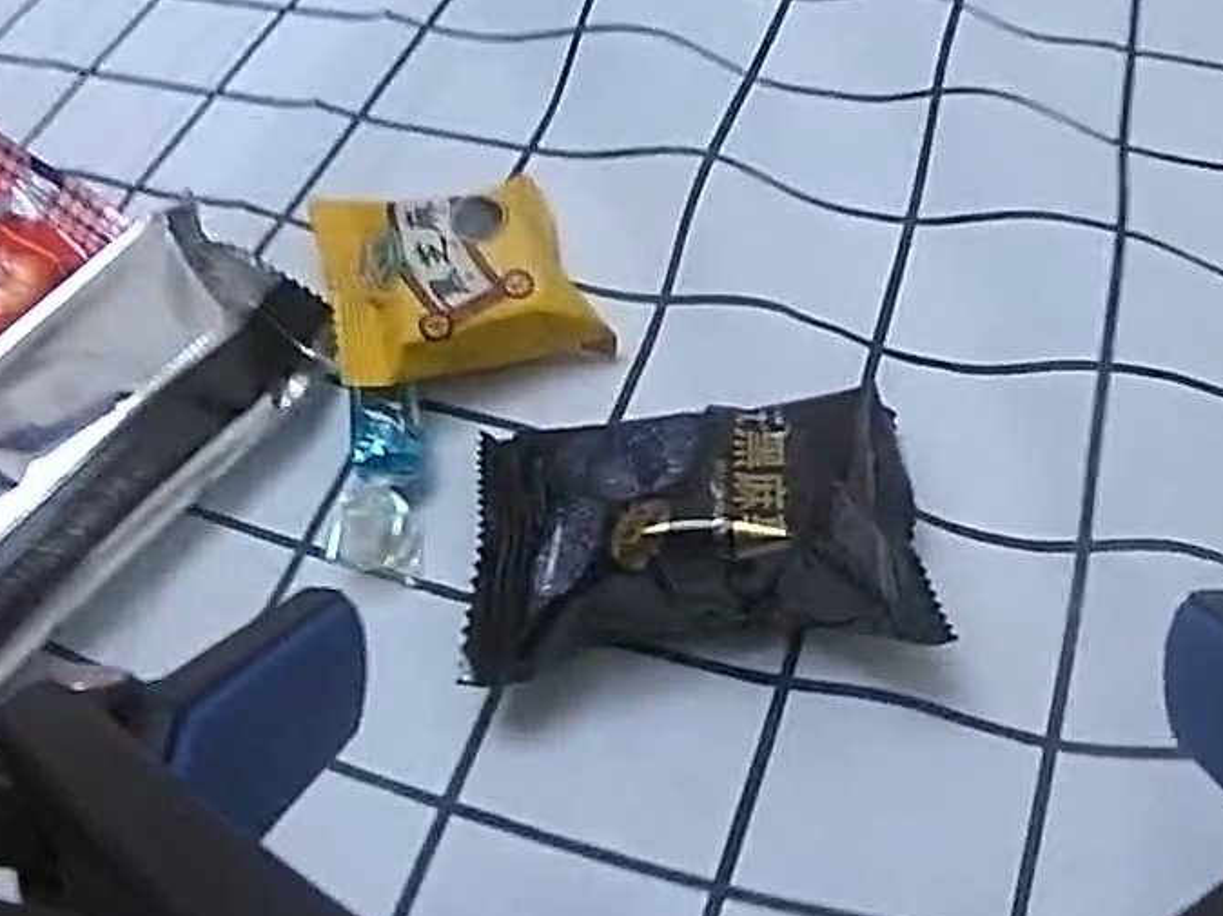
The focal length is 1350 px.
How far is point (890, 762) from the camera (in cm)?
21.2
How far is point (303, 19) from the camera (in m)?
0.355
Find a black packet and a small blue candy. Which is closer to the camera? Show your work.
Black packet: pixel (701, 535), depth ≈ 20.7 cm
Small blue candy: pixel (387, 443), depth ≈ 24.5 cm
Depths: 20.7 < 24.5
Closer: black packet
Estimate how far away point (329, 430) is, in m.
0.260
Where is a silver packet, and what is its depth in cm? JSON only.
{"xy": [58, 432], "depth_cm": 22.2}
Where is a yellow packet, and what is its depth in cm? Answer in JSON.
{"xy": [447, 280], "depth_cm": 25.9}
